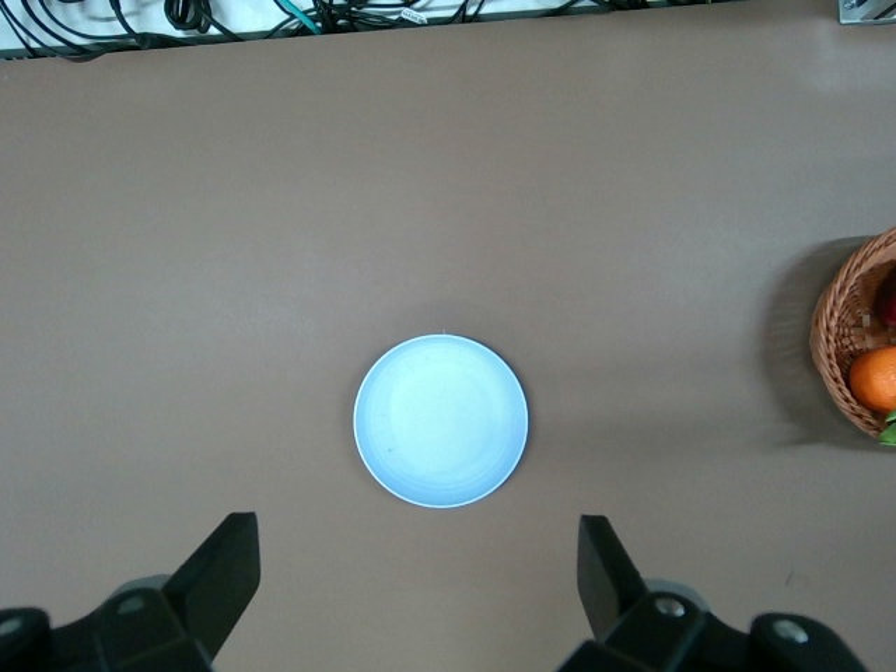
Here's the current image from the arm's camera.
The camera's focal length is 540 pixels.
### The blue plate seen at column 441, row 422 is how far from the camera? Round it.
Roughly 63 cm from the viewpoint.

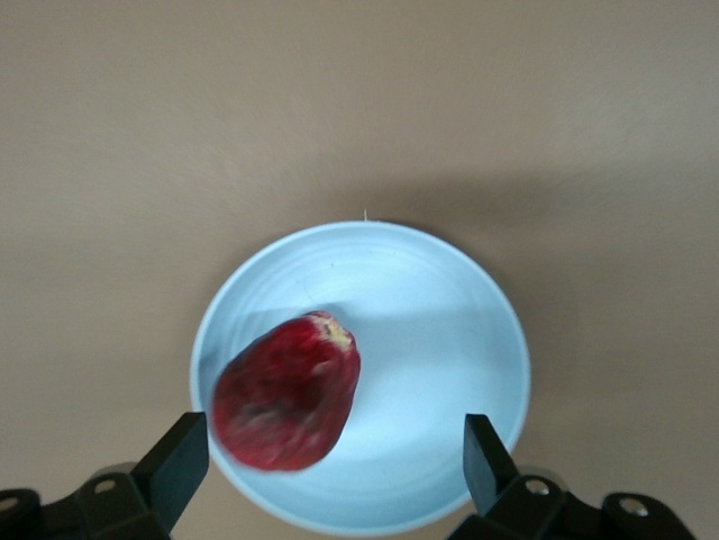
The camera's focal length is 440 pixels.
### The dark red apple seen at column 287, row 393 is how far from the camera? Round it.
Roughly 20 cm from the viewpoint.

